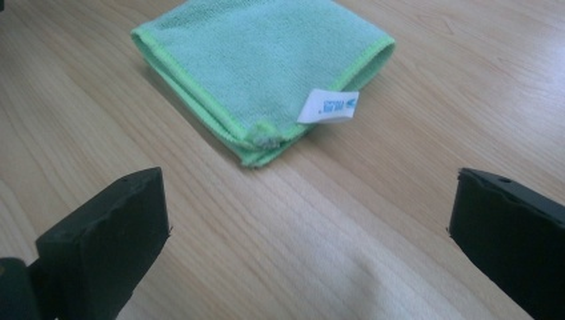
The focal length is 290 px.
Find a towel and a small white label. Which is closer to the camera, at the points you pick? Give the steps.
Towel: at (241, 54), depth ≈ 18.4 cm
Small white label: at (331, 106), depth ≈ 15.3 cm
Depths: 15.3 < 18.4
Closer: small white label
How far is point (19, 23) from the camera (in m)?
0.23
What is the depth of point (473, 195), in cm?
8.1
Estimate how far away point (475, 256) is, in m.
0.08
